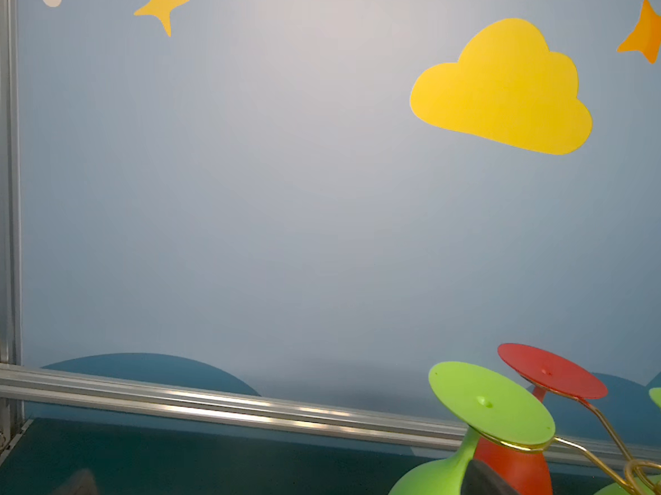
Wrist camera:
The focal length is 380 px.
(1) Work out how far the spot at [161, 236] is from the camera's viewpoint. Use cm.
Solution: 46.4
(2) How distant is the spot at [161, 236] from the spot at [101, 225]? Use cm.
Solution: 7.5
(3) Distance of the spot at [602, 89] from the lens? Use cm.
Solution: 54.6
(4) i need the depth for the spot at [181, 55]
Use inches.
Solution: 16.5
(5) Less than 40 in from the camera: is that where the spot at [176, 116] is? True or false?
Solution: true
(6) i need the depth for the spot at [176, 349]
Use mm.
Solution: 511
